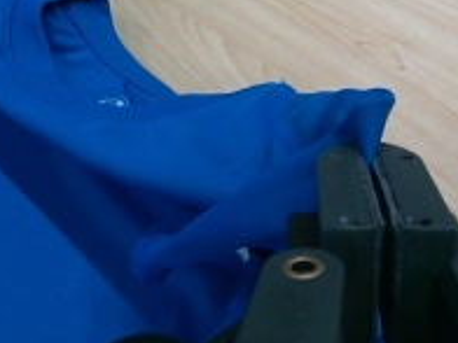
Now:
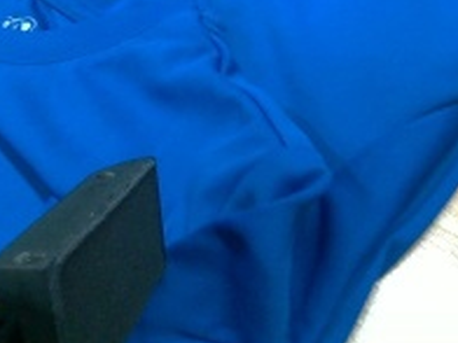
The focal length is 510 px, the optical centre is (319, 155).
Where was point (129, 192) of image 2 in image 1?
on the gripper
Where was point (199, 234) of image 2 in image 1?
moved
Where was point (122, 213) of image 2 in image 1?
on the gripper
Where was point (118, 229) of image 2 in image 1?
on the gripper
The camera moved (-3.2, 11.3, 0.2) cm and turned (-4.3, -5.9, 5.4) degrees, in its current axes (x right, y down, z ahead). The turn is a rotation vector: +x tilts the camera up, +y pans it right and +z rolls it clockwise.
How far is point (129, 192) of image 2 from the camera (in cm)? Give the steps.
Same point in image 1: it moves with the camera, so can't triangulate
Estimated depth: about 8.2 cm
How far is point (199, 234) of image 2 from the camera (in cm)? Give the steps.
Same point in image 1: it moved, so can't triangulate
Estimated depth: about 10.1 cm
